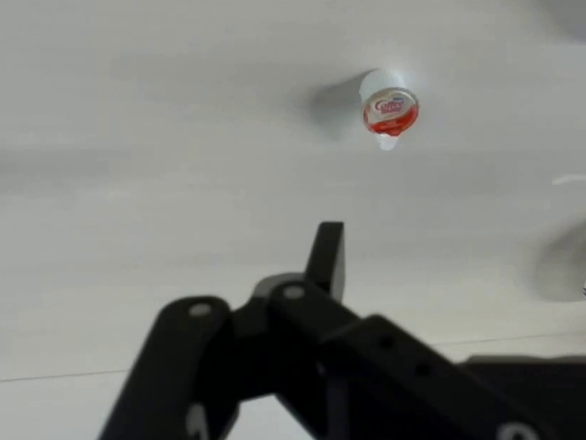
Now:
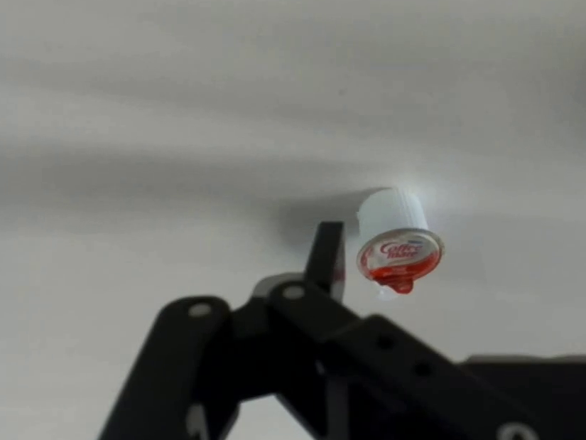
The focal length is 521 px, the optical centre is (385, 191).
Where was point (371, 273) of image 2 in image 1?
[372, 126]
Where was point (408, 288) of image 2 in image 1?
[398, 133]
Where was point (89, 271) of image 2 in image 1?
[183, 157]
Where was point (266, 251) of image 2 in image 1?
[301, 130]
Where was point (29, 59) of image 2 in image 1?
[140, 0]
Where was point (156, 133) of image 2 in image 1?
[219, 43]
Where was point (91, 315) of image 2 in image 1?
[187, 195]
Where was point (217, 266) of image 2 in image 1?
[269, 145]
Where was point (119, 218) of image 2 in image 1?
[200, 112]
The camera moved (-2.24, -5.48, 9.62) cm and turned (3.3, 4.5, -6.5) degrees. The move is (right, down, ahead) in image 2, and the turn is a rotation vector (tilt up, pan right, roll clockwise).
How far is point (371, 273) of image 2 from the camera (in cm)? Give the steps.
Same point in image 1: (372, 126)
Lens distortion: small
With the camera's turn undone = (372, 126) rotated by (-3.3, -4.5, 6.5) degrees = (337, 153)
Disparity in y = 153 − 273 = -120 px
Pixels from centre = 153 − 191 = -38 px
Depth = (focal length × move down − pixels from centre × move ahead) ÷ disparity = (521 × (-5.48) − (-38) × 9.62) ÷ (-120) = (-2855.08 − (-365.56)) ÷ (-120) = -2489.52 ÷ (-120) = 20.7 cm
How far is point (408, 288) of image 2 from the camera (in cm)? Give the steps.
Same point in image 1: (398, 133)
Lens distortion: small
With the camera's turn undone = (398, 133) rotated by (-3.3, -4.5, 6.5) degrees = (362, 163)
Disparity in y = 163 − 288 = -125 px
Pixels from centre = 163 − 191 = -28 px
Depth = (focal length × move down − pixels from centre × move ahead) ÷ disparity = (521 × (-5.48) − (-28) × 9.62) ÷ (-125) = (-2855.08 − (-269.36)) ÷ (-125) = -2585.72 ÷ (-125) = 20.7 cm
